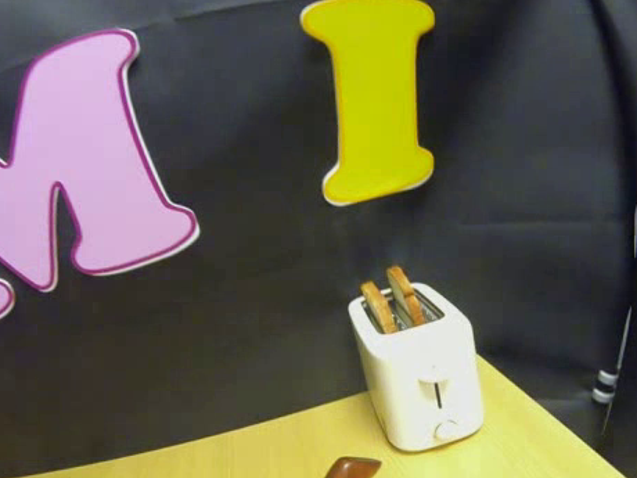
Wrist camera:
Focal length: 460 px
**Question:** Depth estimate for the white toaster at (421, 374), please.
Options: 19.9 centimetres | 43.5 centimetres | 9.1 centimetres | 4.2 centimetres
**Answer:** 43.5 centimetres

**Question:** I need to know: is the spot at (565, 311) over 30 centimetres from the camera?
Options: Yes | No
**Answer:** Yes

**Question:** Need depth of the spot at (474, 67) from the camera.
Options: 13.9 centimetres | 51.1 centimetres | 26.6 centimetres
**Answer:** 51.1 centimetres

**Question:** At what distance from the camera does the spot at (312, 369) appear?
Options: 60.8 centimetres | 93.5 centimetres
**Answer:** 60.8 centimetres

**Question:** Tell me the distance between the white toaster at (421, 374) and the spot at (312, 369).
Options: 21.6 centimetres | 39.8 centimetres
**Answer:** 21.6 centimetres

